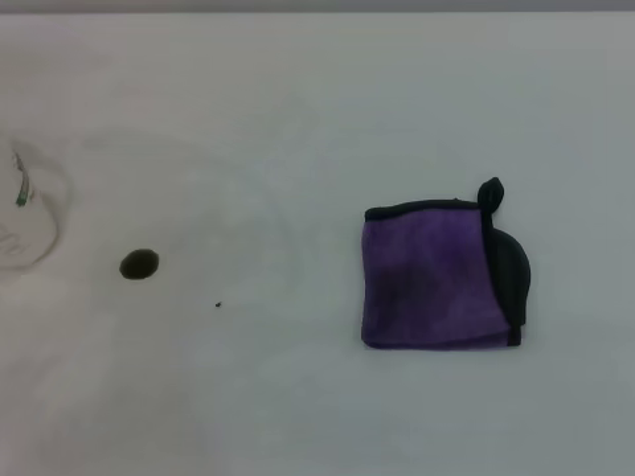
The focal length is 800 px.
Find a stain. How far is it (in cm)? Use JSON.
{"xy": [139, 265], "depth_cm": 60.8}
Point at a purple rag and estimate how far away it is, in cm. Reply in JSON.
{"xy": [445, 274], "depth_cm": 57.9}
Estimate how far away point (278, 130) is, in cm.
68.0
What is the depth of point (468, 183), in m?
0.638
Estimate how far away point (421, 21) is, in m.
0.748
